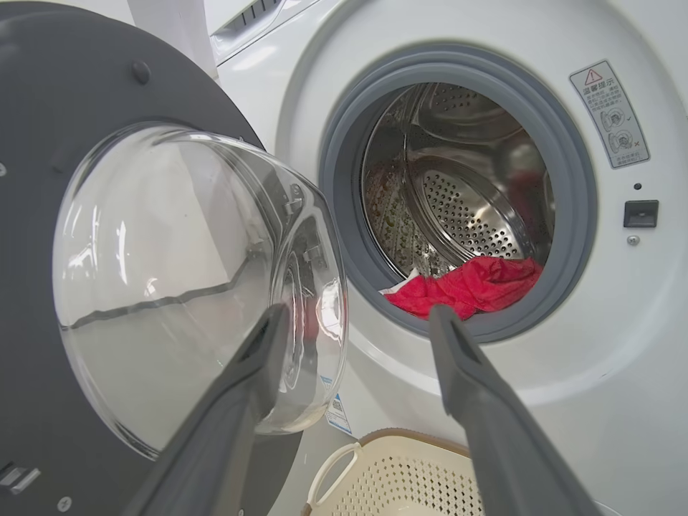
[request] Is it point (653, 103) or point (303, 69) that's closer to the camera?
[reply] point (653, 103)
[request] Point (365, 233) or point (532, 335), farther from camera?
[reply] point (365, 233)
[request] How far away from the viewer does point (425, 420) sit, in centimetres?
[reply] 48.5
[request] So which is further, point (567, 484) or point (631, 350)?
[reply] point (631, 350)
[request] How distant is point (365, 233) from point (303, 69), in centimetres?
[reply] 22.5
